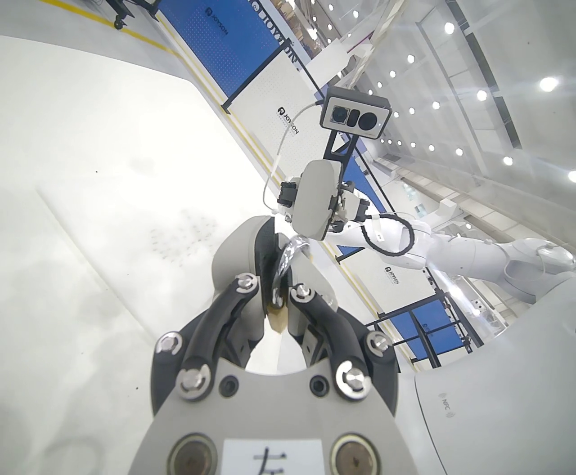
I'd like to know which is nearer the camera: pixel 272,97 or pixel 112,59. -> pixel 112,59
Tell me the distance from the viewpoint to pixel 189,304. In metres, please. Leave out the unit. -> 0.27
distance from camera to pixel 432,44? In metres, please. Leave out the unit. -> 3.54
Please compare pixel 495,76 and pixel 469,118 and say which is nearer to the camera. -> pixel 495,76
